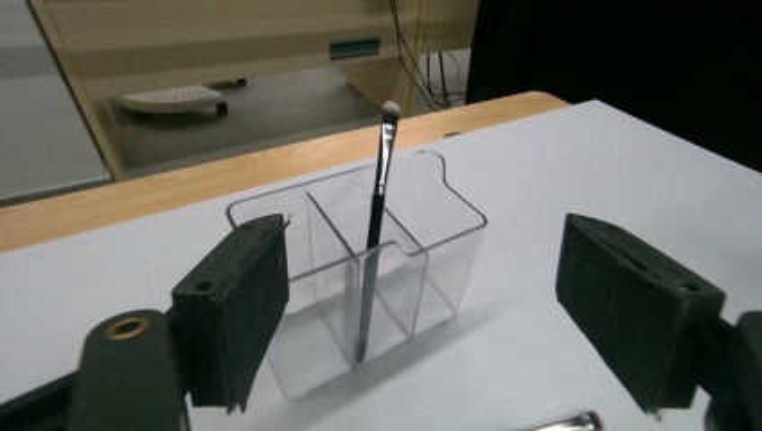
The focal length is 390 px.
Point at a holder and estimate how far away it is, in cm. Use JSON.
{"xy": [425, 254], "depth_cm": 19.9}
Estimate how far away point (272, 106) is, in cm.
186.7
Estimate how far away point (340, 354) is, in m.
0.216
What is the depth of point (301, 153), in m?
0.460
